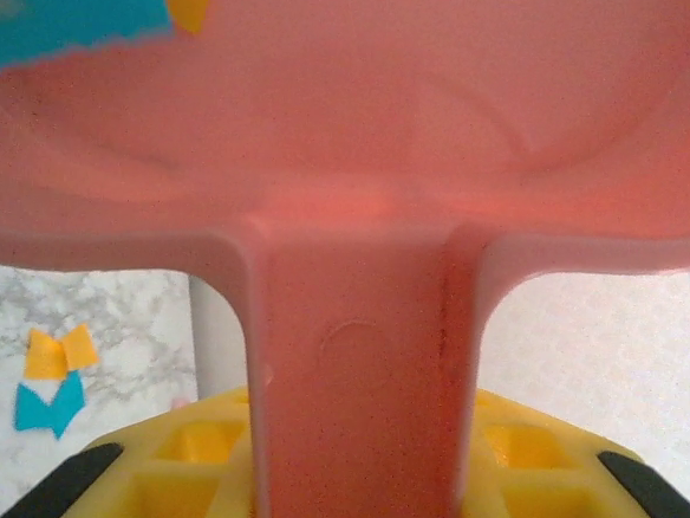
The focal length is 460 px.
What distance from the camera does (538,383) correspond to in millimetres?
751

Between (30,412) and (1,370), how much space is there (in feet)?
0.172

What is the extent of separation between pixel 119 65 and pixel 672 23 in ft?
0.298

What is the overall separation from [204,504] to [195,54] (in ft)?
0.219

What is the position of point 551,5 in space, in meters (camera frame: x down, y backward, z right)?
(-0.041, -0.074, 0.034)

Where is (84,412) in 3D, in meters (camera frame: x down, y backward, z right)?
(0.177, -0.539, -0.302)

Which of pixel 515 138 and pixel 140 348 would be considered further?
pixel 140 348

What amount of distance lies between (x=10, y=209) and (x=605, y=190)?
0.085 m

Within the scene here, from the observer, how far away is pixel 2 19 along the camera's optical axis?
0.072m

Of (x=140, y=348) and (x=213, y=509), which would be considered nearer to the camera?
(x=213, y=509)

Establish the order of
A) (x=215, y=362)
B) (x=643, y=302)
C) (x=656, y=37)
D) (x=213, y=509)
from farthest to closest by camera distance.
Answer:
(x=215, y=362), (x=643, y=302), (x=656, y=37), (x=213, y=509)

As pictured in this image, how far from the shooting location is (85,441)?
533mm

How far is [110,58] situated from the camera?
0.244 ft

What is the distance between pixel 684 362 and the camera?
62.7 centimetres

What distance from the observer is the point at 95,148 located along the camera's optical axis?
3.03 inches

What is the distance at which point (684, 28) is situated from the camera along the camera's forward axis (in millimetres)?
74

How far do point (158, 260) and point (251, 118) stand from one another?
0.034m

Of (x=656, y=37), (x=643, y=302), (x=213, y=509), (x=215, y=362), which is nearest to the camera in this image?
(x=213, y=509)

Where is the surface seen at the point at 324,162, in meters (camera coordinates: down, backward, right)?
(-0.016, -0.079, -0.004)

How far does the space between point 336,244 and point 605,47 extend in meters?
0.060

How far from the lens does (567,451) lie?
0.064 meters

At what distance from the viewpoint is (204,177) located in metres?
0.078

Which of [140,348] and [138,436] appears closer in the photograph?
[138,436]
